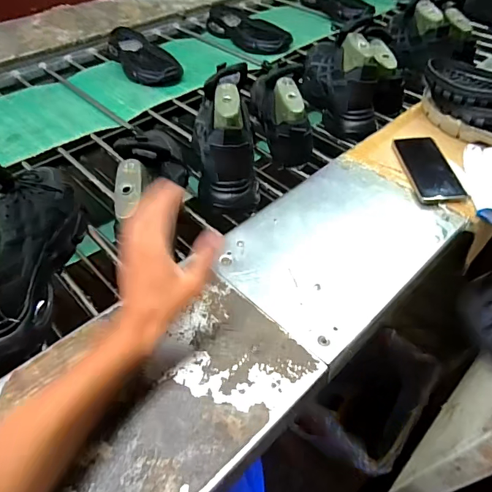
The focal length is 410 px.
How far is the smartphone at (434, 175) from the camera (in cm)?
69.7
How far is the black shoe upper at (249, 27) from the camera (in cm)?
121.6
